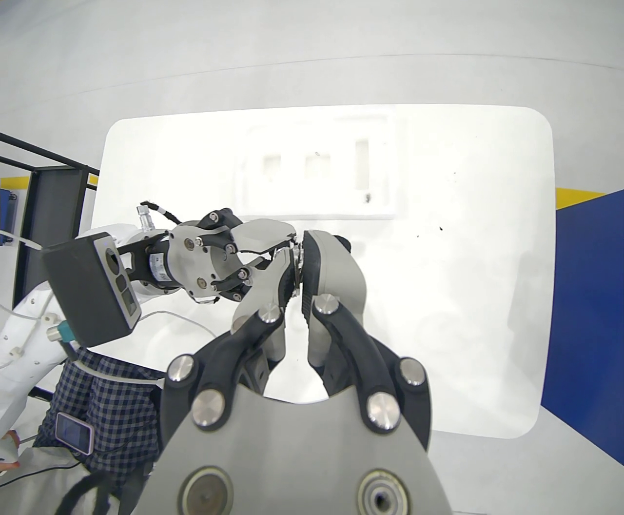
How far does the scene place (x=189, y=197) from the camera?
0.523m

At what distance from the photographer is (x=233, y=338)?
7.6 centimetres

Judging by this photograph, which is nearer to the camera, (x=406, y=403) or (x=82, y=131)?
(x=406, y=403)

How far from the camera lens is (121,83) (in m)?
1.368

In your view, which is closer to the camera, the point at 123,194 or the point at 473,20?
the point at 123,194

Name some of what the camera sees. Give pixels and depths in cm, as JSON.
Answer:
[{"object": "white foam tray", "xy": [317, 166], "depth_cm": 44.4}]

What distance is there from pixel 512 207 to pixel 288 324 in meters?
0.471

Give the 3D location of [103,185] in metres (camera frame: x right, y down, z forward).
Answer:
(-0.521, -0.170, 0.573)

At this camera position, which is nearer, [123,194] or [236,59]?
[123,194]

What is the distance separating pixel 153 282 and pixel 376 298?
356 mm

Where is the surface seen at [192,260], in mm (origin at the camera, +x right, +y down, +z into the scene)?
(-106, 8, 215)

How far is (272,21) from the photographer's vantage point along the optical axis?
1198mm

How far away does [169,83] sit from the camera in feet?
4.246

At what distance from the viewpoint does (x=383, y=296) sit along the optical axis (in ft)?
1.425

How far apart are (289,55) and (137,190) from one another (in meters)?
1.112

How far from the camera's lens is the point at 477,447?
0.887 meters

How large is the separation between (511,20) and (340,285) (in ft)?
5.595

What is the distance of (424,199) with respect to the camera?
0.430 meters
